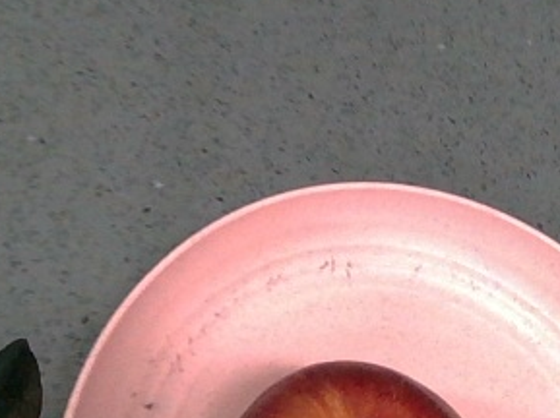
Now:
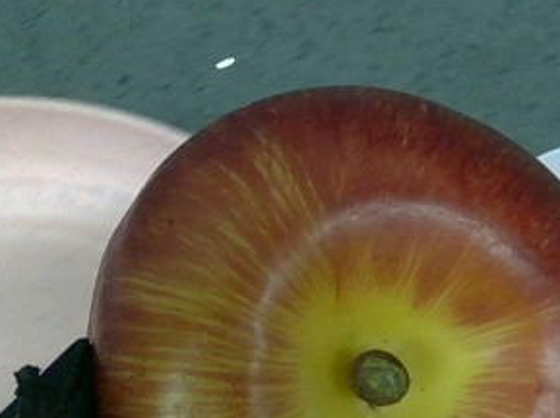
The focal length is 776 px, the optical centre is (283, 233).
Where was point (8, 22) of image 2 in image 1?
[431, 142]
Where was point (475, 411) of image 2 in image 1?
moved
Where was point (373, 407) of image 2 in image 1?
moved
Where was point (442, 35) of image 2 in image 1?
out of view
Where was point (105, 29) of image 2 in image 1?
[499, 170]
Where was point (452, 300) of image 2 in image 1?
moved
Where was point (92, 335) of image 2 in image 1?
on the gripper
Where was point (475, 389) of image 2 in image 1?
moved
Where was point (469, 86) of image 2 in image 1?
out of view
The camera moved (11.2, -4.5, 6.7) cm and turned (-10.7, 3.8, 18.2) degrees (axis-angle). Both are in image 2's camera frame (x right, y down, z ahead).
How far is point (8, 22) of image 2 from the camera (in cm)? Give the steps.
Same point in image 1: (431, 142)
Lens distortion: small
Without the rotation = (431, 142) rotated by (10.7, -3.8, -18.2) degrees = (324, -42)
Disparity in x = 324 - 8 = 316 px
Pixels from centre = 324 - 283 = 41 px
Depth = (focal length × move right - pixels from centre × move ahead) / disparity = (776 × 11.2 - 41 × 6.7) / 316 = (8691.2 - 274.7) / 316 = 8416.5 / 316 = 26.6 cm
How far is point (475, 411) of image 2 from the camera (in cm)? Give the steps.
Same point in image 1: it moved, so can't triangulate
Depth ≈ 8.7 cm
